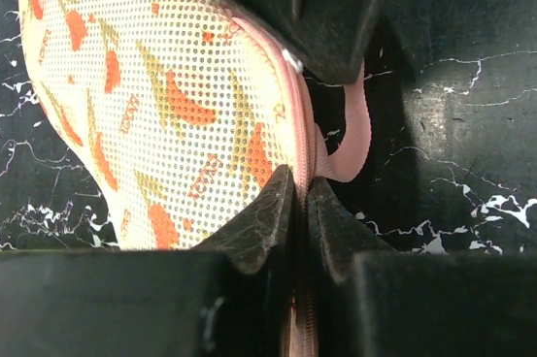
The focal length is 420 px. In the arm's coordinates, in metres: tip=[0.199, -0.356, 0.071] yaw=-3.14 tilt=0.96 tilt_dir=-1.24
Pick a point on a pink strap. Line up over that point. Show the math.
Pink strap: at (339, 167)
Where the gripper would land: (350, 170)
Error right in the picture ≈ -0.003 m
Error up in the picture ≈ 0.001 m
Picture right, in the arm's axes = (cos(yaw), sin(yaw)) = (cos(-3.14), sin(-3.14)) = (-1.000, -0.002)
Picture up, in the arm's axes = (-sin(yaw), cos(yaw)) = (0.002, -1.000)
Move = error right × picture right + error up × picture up = -0.003 × (-1.000, -0.002) + 0.001 × (0.002, -1.000) = (0.003, -0.001) m
New position = tip + move = (0.199, -0.356) + (0.003, -0.001) = (0.202, -0.357) m
Length of the move = √(0.003² + (-0.001)²) = 0.003 m
Lined up before moving (within 0.02 m)? 0.003 < 0.02, so yes
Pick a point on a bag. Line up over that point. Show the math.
Bag: at (170, 85)
Where the gripper would land: (350, 170)
Error right in the picture ≈ -0.063 m
Error up in the picture ≈ 0.037 m
Picture right, in the arm's axes = (cos(yaw), sin(yaw)) = (cos(-3.14), sin(-3.14)) = (-1.000, -0.002)
Picture up, in the arm's axes = (-sin(yaw), cos(yaw)) = (0.002, -1.000)
Move = error right × picture right + error up × picture up = -0.063 × (-1.000, -0.002) + 0.037 × (0.002, -1.000) = (0.063, -0.037) m
New position = tip + move = (0.199, -0.356) + (0.063, -0.037) = (0.262, -0.393) m
Length of the move = √(0.063² + (-0.037)²) = 0.073 m
Lined up before moving (within 0.02 m)? 0.073 ≥ 0.02, so no
